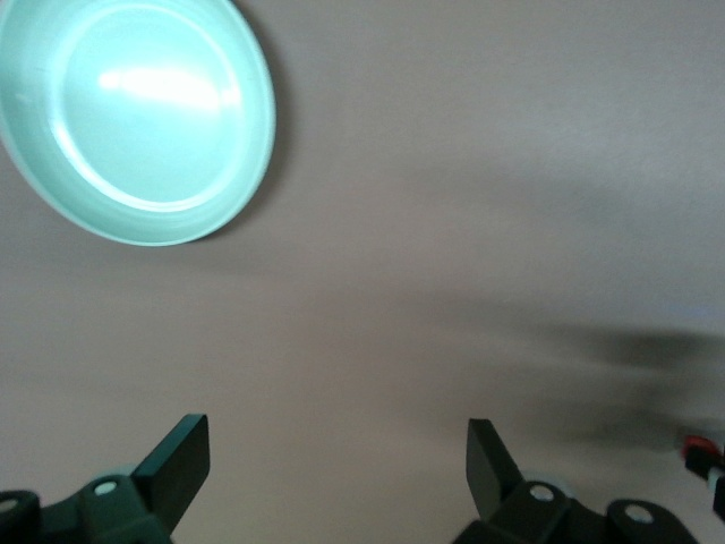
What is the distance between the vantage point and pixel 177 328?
389 millimetres

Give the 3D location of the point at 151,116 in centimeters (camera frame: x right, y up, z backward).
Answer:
(-16.1, 12.0, -32.7)

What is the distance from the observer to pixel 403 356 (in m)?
0.39

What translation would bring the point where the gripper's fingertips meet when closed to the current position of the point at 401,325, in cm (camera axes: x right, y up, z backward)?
(4.1, 1.9, -22.1)

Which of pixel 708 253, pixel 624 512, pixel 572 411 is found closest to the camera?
pixel 624 512

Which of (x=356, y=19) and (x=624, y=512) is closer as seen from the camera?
(x=624, y=512)

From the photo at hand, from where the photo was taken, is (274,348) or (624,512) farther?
(274,348)

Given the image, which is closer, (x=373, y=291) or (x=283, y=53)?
(x=283, y=53)

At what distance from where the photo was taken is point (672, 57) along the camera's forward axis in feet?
1.03

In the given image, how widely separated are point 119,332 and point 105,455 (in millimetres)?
141

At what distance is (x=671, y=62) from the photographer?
12.45 inches

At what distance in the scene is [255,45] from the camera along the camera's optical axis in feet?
0.96

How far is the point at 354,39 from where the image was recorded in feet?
1.03

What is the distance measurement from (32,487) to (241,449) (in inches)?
9.01

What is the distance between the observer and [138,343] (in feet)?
1.30

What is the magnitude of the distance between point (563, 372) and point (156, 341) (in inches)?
14.55

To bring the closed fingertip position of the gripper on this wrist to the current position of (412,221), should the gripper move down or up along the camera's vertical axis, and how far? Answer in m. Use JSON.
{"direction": "up", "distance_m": 0.107}

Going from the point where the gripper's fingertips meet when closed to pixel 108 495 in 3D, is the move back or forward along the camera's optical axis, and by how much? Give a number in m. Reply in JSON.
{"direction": "back", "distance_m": 0.063}

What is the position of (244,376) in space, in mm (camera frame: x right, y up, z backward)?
(-112, -92, -404)

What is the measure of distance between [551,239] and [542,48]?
144mm

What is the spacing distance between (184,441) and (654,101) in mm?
377

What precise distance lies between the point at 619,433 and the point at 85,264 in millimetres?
511

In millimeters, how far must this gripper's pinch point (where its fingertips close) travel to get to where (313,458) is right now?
295

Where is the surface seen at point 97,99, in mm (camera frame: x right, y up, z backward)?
(-199, 132, -323)

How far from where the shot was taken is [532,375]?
1.309ft

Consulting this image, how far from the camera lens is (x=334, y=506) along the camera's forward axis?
450 mm

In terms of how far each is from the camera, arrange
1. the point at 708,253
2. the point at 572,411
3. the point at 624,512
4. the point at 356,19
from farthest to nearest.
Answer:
the point at 572,411 > the point at 708,253 > the point at 356,19 > the point at 624,512
